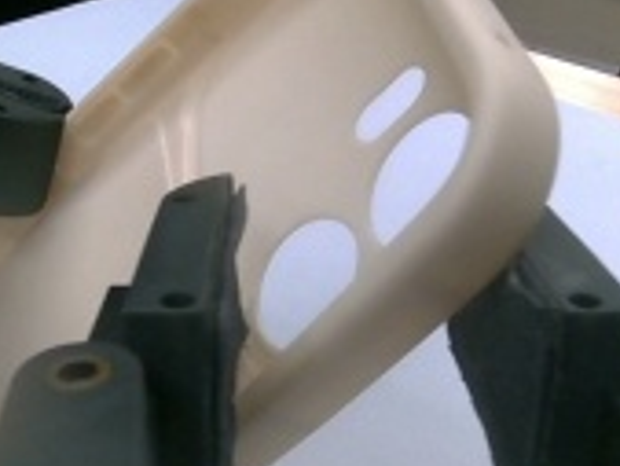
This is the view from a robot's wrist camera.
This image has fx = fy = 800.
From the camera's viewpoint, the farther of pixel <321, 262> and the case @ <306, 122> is pixel <321, 262>.
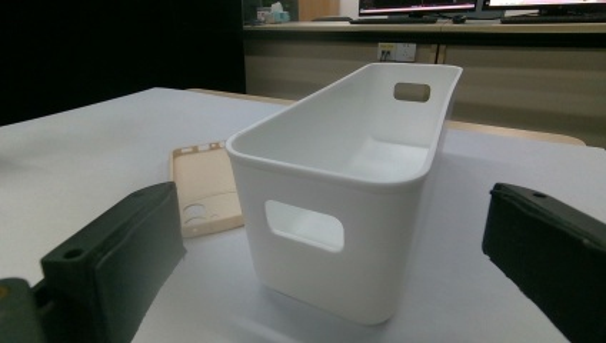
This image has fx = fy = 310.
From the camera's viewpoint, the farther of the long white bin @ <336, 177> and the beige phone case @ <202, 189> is the beige phone case.
